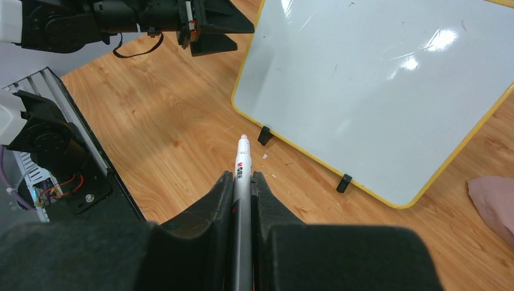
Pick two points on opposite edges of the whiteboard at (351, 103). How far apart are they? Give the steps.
Actual span: about 37.7 cm
Opposite edges: (233, 103), (499, 103)
Span in the image = 499 - 233 = 266 px
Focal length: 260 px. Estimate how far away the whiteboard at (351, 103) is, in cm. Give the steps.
Distance = focal length * actual span / span in the image = 260 * 37.7 / 266 = 36.8 cm
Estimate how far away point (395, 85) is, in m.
0.347
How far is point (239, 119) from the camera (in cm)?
52.0
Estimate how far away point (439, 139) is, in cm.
33.6
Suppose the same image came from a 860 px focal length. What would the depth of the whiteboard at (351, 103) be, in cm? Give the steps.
Distance = focal length * actual span / span in the image = 860 * 37.7 / 266 = 121.9 cm
